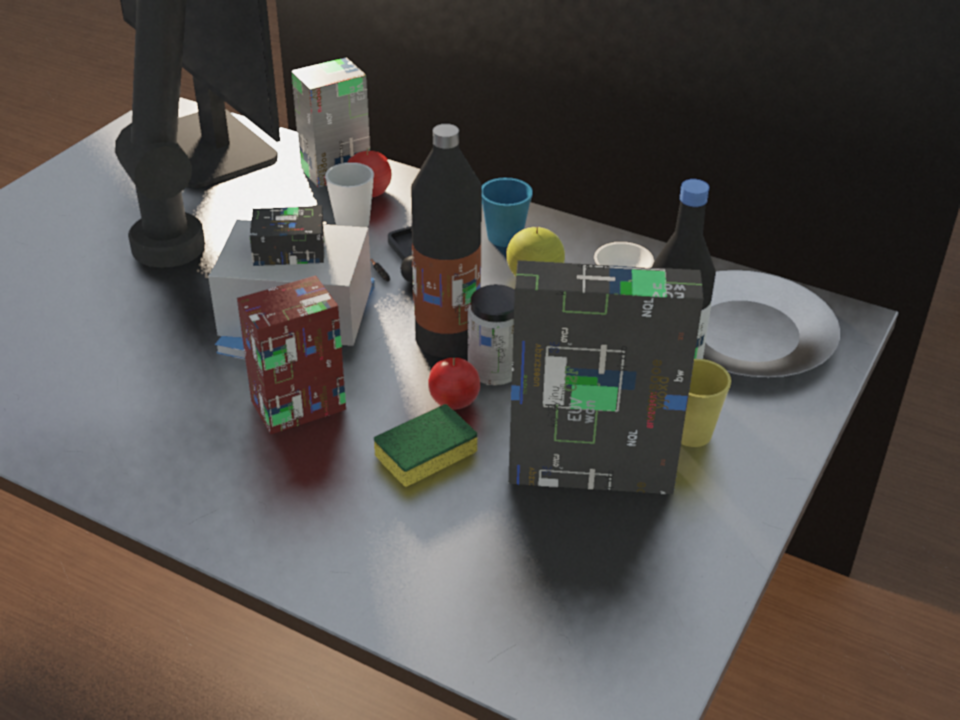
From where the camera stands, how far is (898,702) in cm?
229.4

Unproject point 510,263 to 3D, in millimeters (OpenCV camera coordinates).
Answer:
(43, -135, 1729)

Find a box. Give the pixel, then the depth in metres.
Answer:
(330, 116), 1.890 metres

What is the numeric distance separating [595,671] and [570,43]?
4.137 ft

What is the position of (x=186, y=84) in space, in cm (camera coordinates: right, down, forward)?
(-100.3, -94.1, 421.2)

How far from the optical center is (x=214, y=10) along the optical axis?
179.9 centimetres

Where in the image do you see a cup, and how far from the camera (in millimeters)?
(350, 193), 1802 millimeters

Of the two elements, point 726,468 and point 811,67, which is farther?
point 811,67

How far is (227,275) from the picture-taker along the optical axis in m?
1.571

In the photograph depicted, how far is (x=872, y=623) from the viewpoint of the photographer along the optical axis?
243.7 cm

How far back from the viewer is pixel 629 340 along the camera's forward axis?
1295mm

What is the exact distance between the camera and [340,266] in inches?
62.55

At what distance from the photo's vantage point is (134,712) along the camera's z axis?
226.1 cm

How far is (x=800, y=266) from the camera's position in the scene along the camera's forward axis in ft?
7.134

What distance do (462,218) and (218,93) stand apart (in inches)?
24.08

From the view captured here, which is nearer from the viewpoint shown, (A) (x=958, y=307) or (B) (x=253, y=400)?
(B) (x=253, y=400)

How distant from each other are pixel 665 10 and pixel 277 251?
0.846 meters

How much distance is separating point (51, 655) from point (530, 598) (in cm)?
139.9
